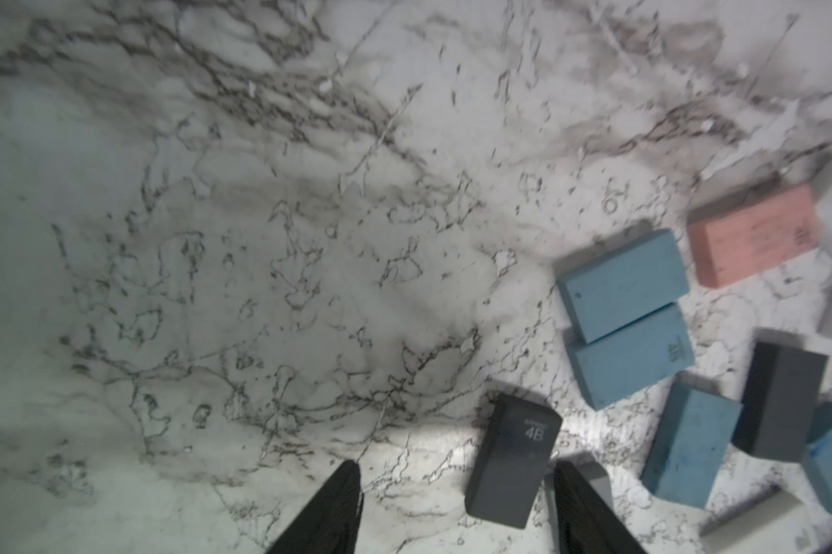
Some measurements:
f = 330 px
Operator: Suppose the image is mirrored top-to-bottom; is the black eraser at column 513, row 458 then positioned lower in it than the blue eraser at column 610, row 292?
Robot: no
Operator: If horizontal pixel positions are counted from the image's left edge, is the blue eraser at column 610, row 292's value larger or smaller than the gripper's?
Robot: larger
